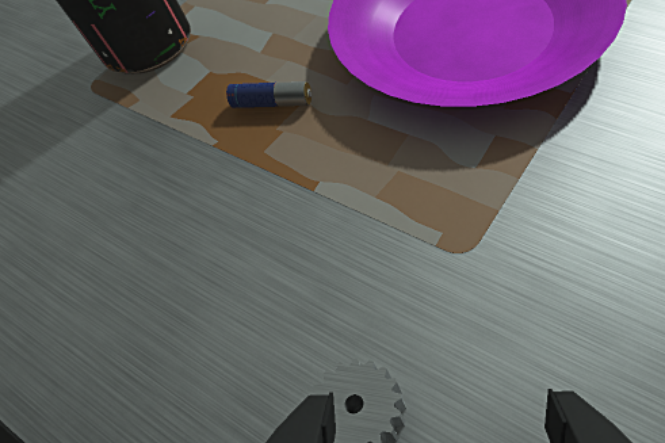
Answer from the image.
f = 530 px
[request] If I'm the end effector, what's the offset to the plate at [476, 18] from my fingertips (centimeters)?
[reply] right 3.5, up 13.2 and forward 23.6
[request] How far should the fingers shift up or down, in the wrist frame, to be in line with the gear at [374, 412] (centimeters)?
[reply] down 2.5
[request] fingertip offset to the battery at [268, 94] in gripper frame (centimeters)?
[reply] left 9.4, up 8.7 and forward 19.3
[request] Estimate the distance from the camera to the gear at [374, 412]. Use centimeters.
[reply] 21.1
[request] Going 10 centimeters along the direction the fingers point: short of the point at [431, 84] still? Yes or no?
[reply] Yes.
